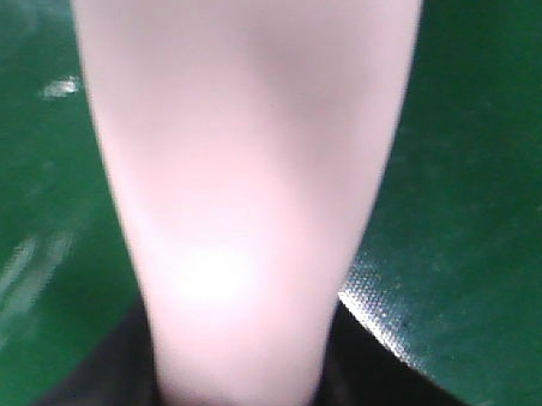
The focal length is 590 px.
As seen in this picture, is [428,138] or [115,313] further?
[115,313]

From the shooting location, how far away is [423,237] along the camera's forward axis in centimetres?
14.0

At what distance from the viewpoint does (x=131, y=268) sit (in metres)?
0.14

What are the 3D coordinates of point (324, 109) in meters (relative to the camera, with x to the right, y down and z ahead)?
(0.007, -0.012, 0.078)

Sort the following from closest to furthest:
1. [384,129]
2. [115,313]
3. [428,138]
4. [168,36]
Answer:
[168,36] < [384,129] < [428,138] < [115,313]

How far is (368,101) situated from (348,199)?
16 millimetres

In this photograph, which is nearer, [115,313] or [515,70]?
[515,70]

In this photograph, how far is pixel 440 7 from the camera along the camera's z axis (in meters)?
0.12

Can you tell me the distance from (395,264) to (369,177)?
0.164 feet

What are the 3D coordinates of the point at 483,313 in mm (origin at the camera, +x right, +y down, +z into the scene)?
(51, 26, 150)

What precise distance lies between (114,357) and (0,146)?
68mm

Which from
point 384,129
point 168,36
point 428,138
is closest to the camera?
point 168,36

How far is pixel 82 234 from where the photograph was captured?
0.14 meters

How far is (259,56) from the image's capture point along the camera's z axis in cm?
7.0

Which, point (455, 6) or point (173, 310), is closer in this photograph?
point (173, 310)

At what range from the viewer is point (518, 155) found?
5.18 inches

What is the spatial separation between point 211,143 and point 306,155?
1.3cm

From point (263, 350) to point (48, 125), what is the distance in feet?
0.24

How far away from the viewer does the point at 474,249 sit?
0.465 feet

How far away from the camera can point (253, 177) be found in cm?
7.7

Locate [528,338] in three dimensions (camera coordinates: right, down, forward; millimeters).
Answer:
(62, 33, 153)

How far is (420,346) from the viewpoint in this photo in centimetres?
15.3
